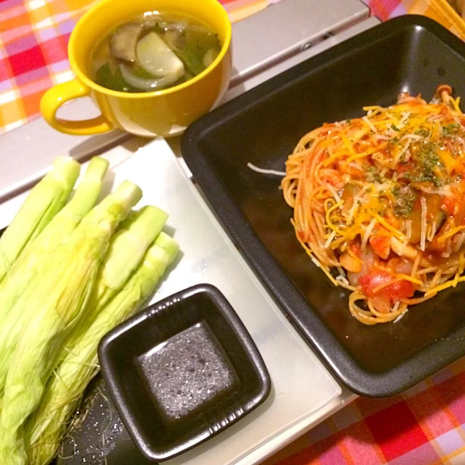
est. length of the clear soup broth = 9 centimeters
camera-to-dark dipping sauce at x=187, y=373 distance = 48 centimeters
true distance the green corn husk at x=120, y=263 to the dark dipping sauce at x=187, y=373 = 8 centimeters
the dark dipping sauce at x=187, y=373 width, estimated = 5 centimeters
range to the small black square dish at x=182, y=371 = 48 centimeters
